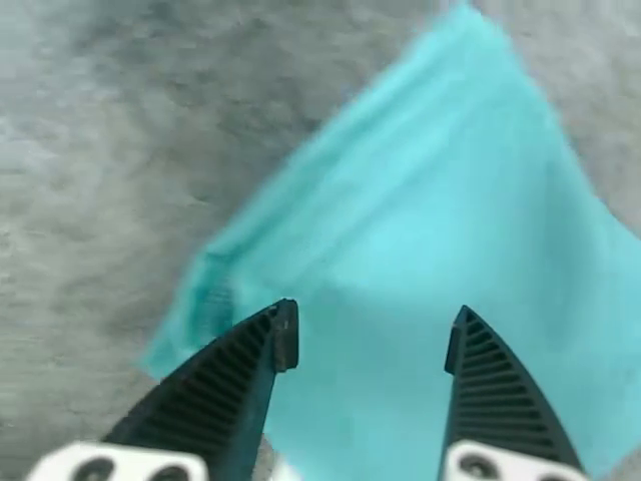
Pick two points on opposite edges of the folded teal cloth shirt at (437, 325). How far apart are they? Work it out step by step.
Physical span ~ 15.5 cm
Opposite edges: (290, 463), (590, 184)
Span in the image = sqrt((590 - 290)**2 + (463 - 184)**2) = 410 px
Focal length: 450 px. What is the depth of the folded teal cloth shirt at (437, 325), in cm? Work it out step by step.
Depth = focal length * physical span / span in the image = 450 * 15.5 / 410 = 17.0 cm
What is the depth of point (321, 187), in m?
0.163
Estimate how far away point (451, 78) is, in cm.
16.0
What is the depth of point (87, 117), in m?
0.153
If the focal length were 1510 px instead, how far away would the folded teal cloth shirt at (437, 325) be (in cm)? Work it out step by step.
Depth = focal length * physical span / span in the image = 1510 * 15.5 / 410 = 57.1 cm
